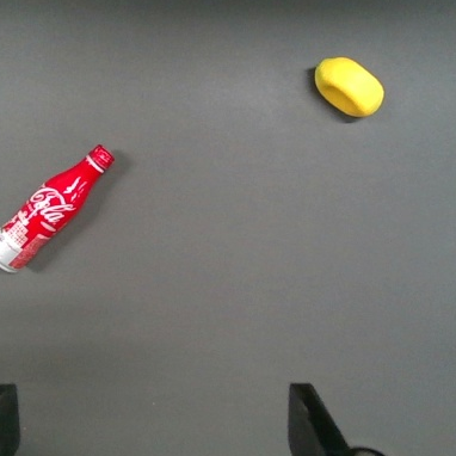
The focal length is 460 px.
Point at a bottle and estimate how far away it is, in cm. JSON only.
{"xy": [59, 198], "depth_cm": 53.1}
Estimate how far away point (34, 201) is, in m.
0.534
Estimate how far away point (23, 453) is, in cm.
62.5
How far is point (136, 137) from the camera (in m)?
0.569
